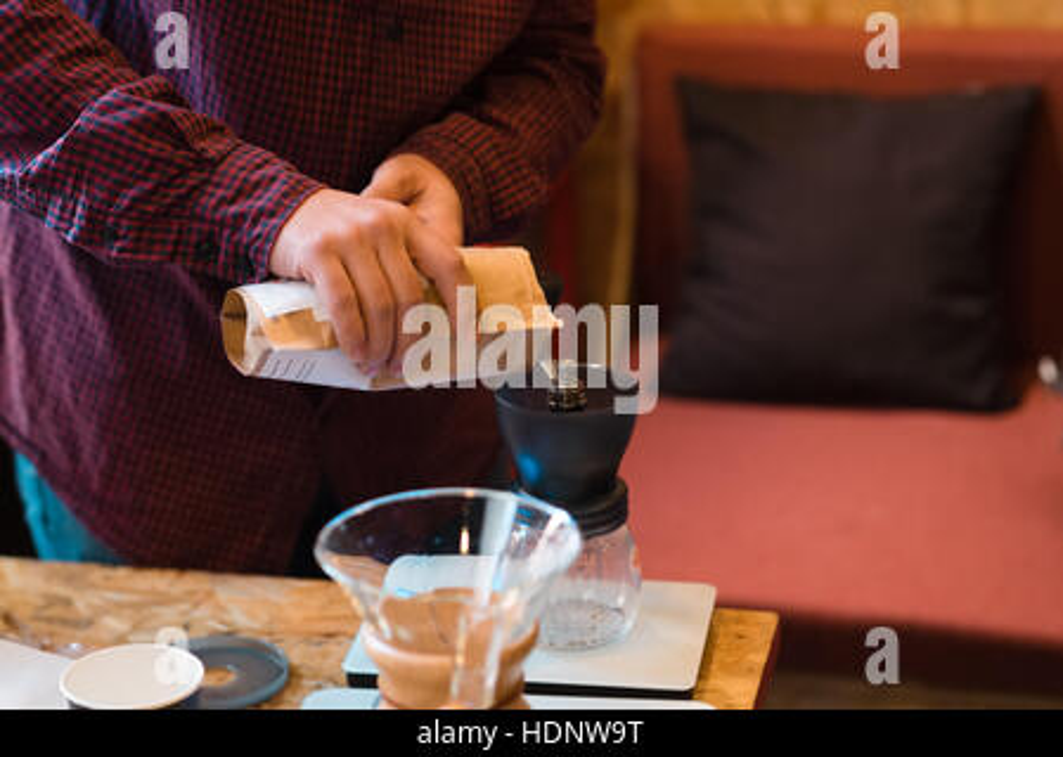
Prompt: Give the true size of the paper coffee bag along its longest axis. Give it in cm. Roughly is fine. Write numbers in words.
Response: Twenty centimetres

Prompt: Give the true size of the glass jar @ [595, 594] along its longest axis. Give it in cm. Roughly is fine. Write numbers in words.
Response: Nine centimetres

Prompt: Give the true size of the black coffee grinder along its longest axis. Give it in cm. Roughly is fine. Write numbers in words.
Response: Eighteen centimetres

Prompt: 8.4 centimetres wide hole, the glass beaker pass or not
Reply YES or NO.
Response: NO

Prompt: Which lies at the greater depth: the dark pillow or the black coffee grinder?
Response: The dark pillow

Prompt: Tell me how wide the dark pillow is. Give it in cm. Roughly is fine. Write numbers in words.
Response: Forty-one centimetres

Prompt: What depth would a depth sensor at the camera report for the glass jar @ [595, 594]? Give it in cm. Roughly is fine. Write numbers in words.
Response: One hundred forty-one centimetres

